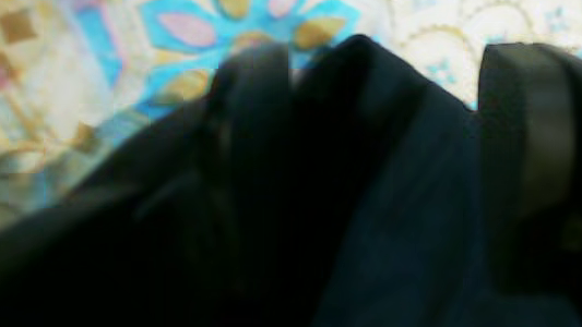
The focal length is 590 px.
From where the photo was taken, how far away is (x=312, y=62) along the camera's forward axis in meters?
0.180

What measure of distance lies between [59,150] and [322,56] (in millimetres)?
77

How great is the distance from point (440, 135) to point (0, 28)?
0.123m

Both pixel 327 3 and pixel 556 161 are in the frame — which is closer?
pixel 556 161

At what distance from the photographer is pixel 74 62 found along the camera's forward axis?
0.173m

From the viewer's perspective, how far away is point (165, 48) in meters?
0.179

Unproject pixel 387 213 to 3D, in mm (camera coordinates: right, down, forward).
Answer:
(29, 15, 179)

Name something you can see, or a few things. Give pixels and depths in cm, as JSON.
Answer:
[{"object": "dark T-shirt", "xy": [393, 287], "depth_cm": 18.2}]

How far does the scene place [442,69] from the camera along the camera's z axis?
0.665 feet

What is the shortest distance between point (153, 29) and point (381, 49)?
66mm

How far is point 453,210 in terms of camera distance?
17.8 centimetres

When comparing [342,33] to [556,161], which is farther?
[342,33]

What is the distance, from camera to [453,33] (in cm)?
20.3

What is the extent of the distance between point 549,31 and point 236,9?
4.74 inches

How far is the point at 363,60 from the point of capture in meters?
0.176

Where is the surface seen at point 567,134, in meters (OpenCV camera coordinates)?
(0.038, -0.004, 0.076)

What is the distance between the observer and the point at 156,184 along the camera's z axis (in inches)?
3.34
